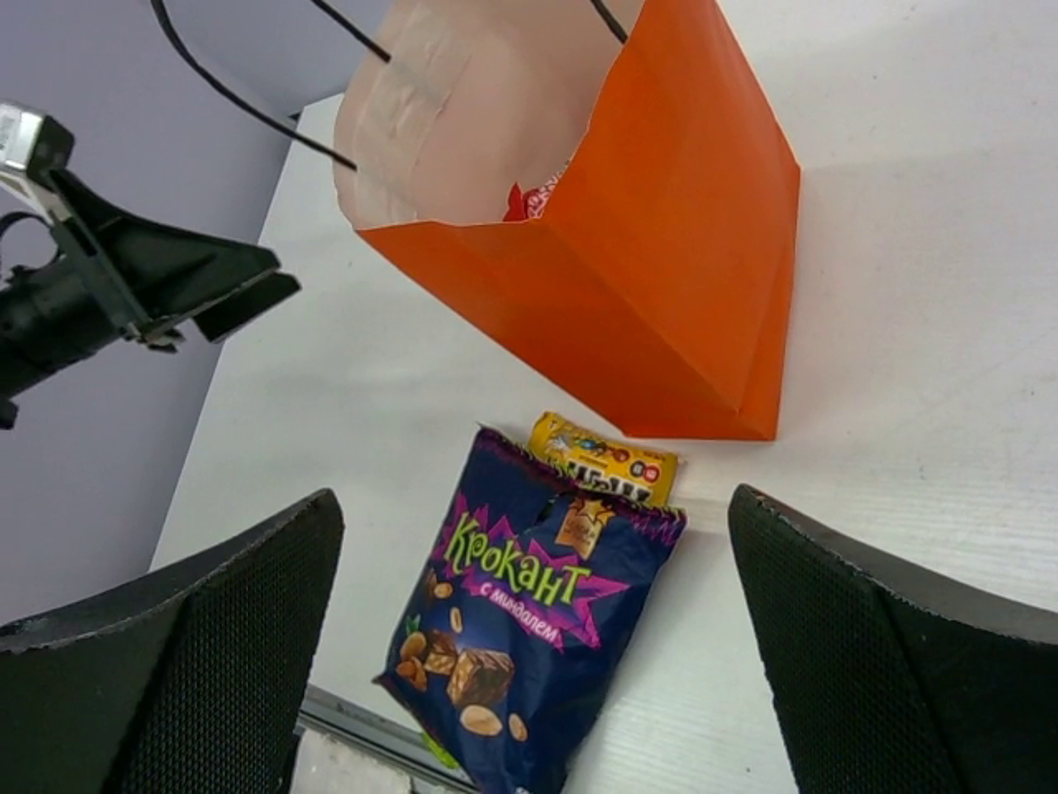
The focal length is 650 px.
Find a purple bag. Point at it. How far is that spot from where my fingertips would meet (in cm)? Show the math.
Where the fingertips would meet: pixel (536, 485), depth ≈ 14.9 cm
Purple bag: pixel (529, 629), depth ≈ 41.6 cm
Ahead = object depth - fingertip depth = 41.6 - 14.9 = 26.7 cm
Right of the fingertips ≈ -0.7 cm
Down from the fingertips ≈ 12.4 cm
Straight-line distance = √(ahead² + right² + down²) = √(26.7² + (-0.7)² + 12.4²) = 29.4 cm
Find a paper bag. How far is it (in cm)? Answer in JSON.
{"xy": [645, 265], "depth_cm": 27.3}
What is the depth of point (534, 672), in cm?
40.7
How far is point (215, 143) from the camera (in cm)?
88.0
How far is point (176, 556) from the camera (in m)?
0.75
